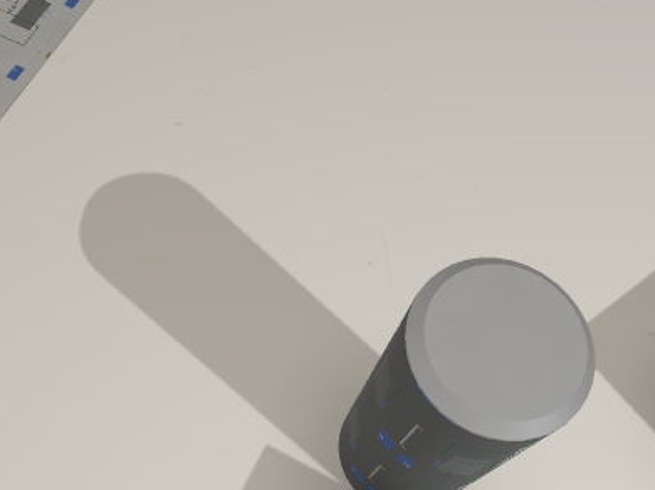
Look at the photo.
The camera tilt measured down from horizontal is 61°.
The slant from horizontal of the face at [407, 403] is 90°.
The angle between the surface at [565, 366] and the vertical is 90°.
